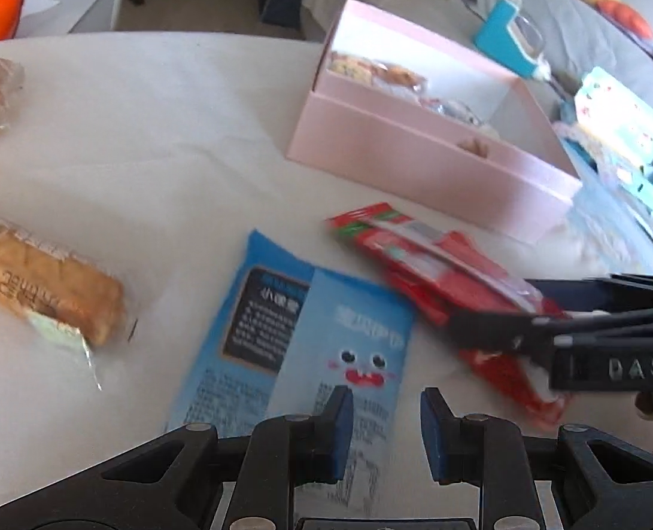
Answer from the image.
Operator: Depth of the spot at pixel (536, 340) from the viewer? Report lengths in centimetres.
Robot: 17.0
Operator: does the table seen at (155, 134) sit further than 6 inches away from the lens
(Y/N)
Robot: Y
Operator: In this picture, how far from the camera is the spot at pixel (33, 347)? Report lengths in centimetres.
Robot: 15.3
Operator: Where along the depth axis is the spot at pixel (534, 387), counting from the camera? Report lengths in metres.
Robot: 0.206
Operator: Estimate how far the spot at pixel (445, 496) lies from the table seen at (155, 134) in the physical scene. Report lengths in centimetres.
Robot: 25.6
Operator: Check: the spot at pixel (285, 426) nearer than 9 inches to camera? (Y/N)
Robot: Y
